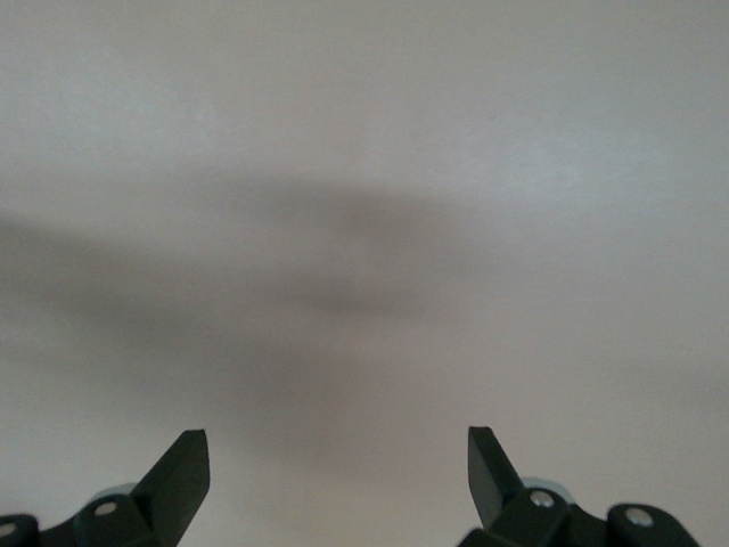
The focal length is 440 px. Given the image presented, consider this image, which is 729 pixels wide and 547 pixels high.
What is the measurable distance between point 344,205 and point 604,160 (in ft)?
0.736

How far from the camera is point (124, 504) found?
10.6 centimetres

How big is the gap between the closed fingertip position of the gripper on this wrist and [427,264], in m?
0.262

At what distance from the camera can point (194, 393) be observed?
1.602ft

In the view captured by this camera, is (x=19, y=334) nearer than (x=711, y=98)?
No

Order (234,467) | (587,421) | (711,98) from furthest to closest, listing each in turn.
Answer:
1. (234,467)
2. (587,421)
3. (711,98)

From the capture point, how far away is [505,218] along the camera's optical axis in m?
0.385

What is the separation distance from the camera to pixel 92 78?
0.440 m

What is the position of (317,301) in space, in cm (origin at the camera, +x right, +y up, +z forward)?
(-5.0, -2.6, 43.7)

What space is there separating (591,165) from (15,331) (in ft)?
2.124

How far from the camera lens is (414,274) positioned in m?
0.412

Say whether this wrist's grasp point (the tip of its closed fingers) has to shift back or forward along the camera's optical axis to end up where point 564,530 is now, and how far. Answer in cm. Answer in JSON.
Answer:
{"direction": "back", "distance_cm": 6.9}

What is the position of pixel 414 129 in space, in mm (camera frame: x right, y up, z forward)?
(41, 128, 386)

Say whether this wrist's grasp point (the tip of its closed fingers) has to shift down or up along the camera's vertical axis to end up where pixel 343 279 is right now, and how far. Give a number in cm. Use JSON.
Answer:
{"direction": "up", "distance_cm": 5.5}

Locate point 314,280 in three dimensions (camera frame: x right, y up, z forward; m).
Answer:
(-0.051, -0.006, 0.433)

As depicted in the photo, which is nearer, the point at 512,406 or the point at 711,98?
the point at 711,98

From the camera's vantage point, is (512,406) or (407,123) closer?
(407,123)

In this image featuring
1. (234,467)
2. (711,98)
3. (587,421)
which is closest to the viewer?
(711,98)

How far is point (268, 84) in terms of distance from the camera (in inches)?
15.94

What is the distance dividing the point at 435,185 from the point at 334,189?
0.307 ft

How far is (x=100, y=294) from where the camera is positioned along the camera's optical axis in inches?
19.24

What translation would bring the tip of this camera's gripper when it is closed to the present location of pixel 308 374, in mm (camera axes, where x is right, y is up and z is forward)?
(-50, -42, 291)

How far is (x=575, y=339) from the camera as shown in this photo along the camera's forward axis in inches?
15.45

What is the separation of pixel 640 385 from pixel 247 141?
1.390 ft

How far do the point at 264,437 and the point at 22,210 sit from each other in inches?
14.58

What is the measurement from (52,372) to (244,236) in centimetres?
31.0

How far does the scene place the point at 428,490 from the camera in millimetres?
453
